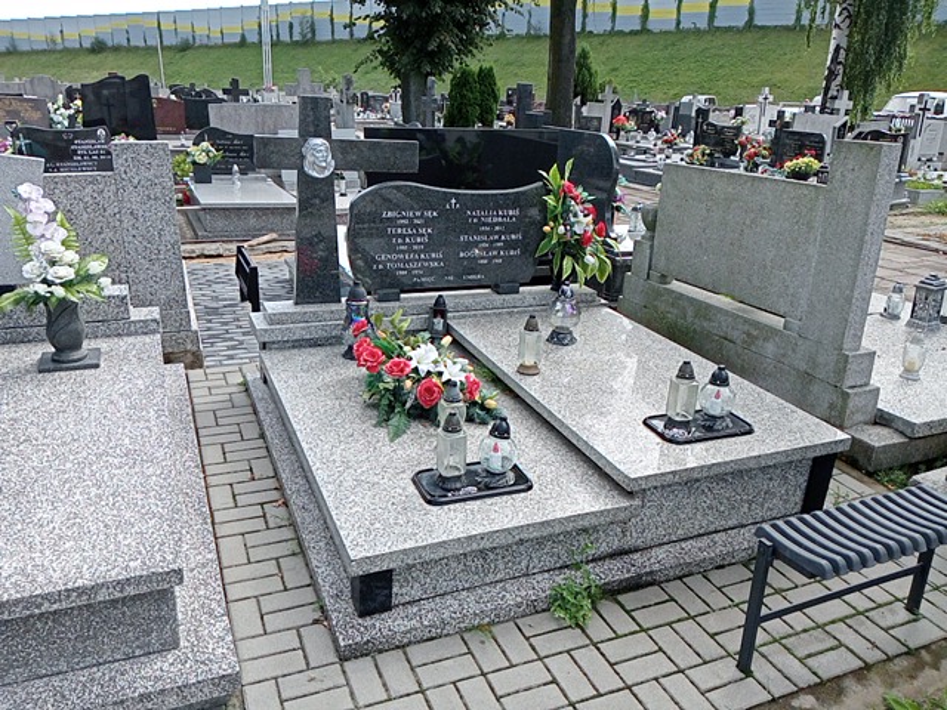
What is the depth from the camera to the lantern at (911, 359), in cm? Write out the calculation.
Edge pixels: (918, 331), (910, 381)
Actual size parallel to the image plane ≈ 28.6 cm
Size in the image = √((918 - 910)² + (381 - 331)²) = 51 px
Focal length ≈ 770 px
Depth = focal length · actual size / size in the image = 770 · 28.6 / 51 = 431.8 cm
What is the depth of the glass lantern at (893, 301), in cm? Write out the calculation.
Edge pixels: (899, 282), (890, 319)
Actual size parallel to the image plane ≈ 27.4 cm
Size in the image = √((899 - 890)² + (319 - 282)²) = 38 px
Depth = focal length · actual size / size in the image = 770 · 27.4 / 38 = 555.2 cm
